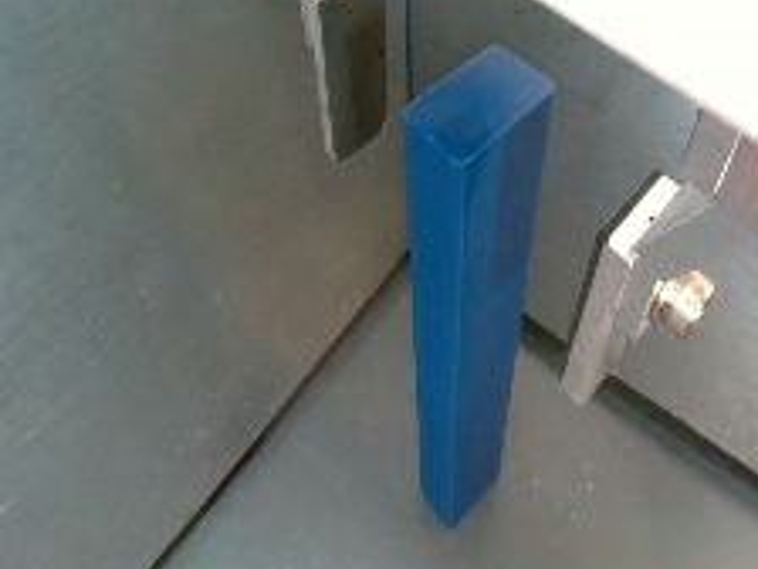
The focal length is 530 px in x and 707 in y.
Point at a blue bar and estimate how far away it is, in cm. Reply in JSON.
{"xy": [475, 137], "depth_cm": 11.7}
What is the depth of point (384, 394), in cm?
26.6
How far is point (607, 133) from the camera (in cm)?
25.4
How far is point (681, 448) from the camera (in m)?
0.247
